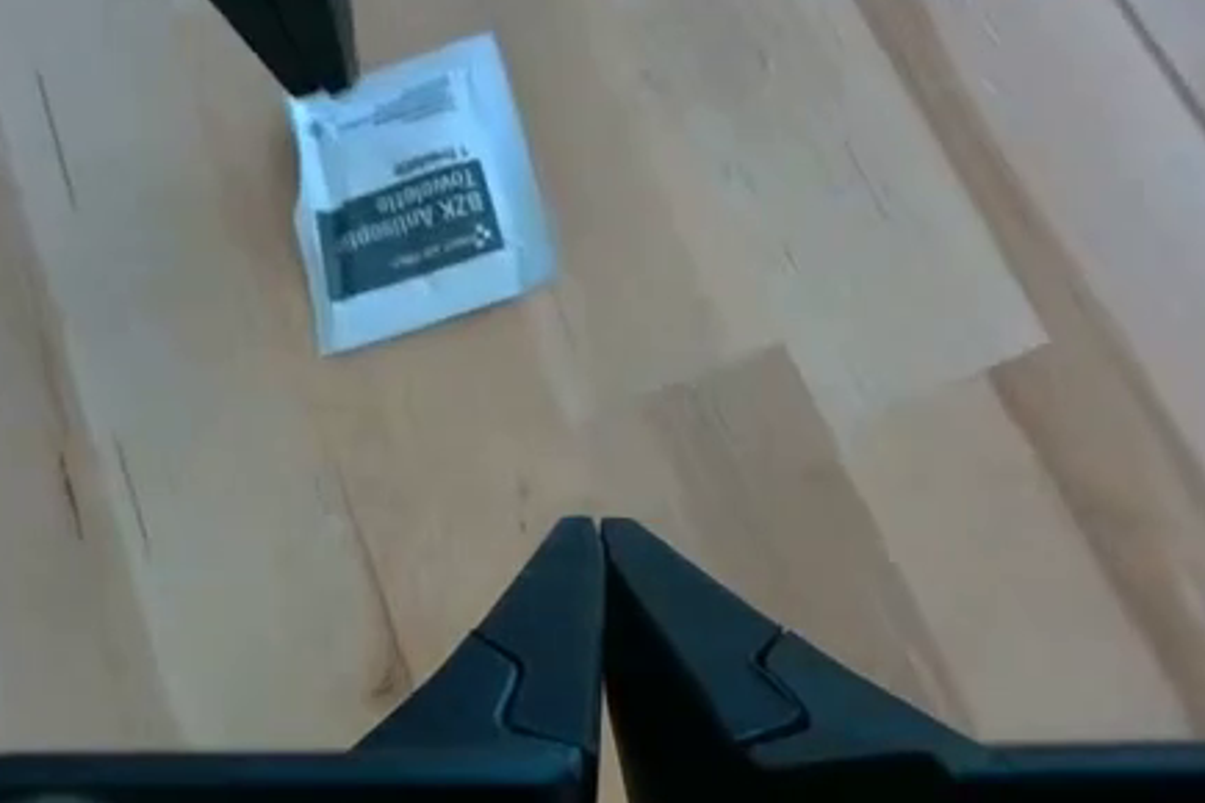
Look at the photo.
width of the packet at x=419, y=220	5.0 centimetres
